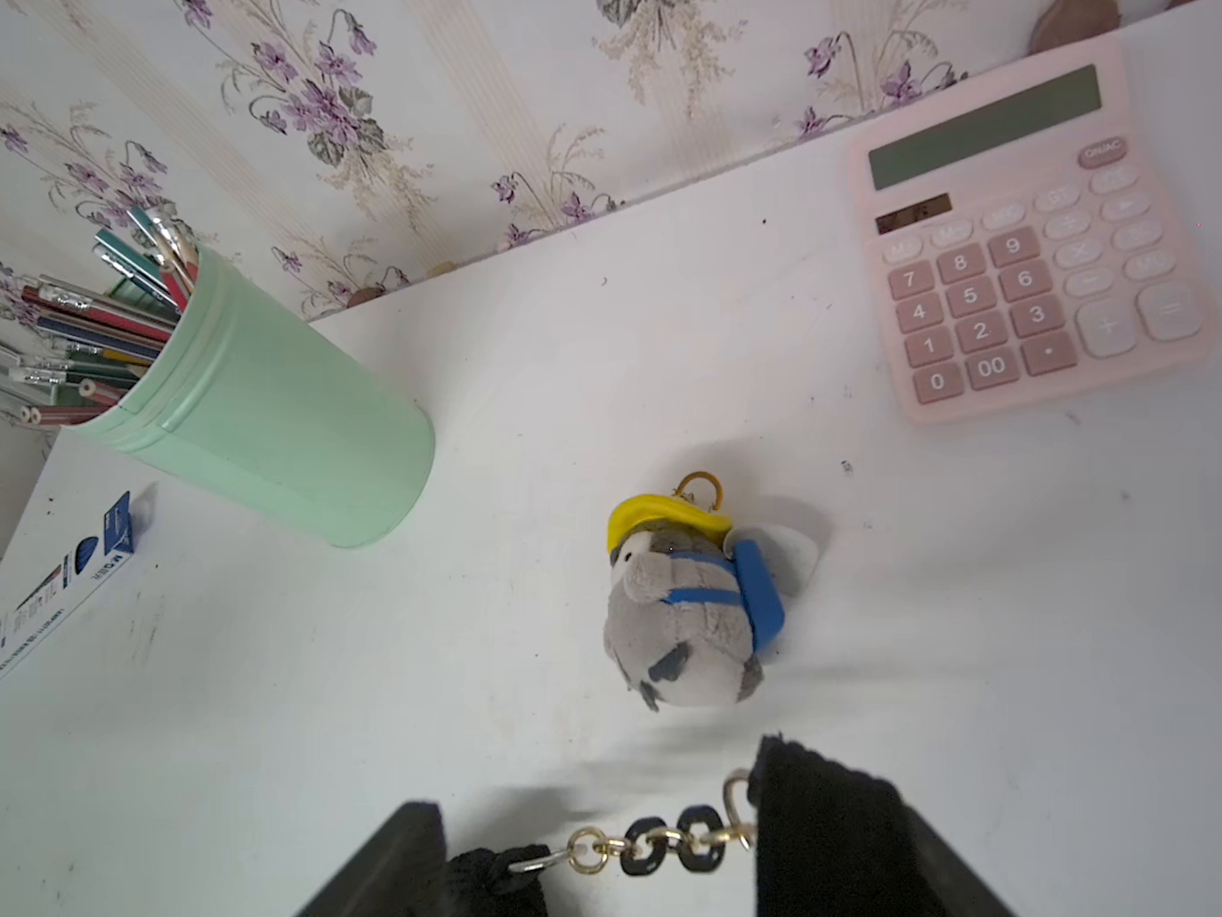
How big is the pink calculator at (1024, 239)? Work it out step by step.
Actual size ≈ 15.5 cm
Edges: (977, 77), (1069, 394)
Size in pixels = √((1069 - 977)² + (394 - 77)²) = 330 px
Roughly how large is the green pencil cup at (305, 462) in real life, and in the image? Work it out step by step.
Actual size ≈ 14.9 cm
Edges: (160, 354), (393, 527)
Size in pixels = √((393 - 160)² + (527 - 354)²) = 290 px
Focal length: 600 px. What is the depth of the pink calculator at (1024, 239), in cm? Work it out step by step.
Depth = focal length · actual size / size in pixels = 600 · 15.5 / 330 = 28.2 cm
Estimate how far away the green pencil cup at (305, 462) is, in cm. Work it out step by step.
Depth = focal length · actual size / size in pixels = 600 · 14.9 / 290 = 30.8 cm
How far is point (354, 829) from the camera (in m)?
0.311
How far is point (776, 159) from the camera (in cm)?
37.3
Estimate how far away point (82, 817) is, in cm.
40.1
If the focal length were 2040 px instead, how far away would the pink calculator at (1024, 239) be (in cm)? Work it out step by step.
Depth = focal length · actual size / size in pixels = 2040 · 15.5 / 330 = 95.8 cm
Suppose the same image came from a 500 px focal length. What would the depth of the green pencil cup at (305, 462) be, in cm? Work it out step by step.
Depth = focal length · actual size / size in pixels = 500 · 14.9 / 290 = 25.7 cm
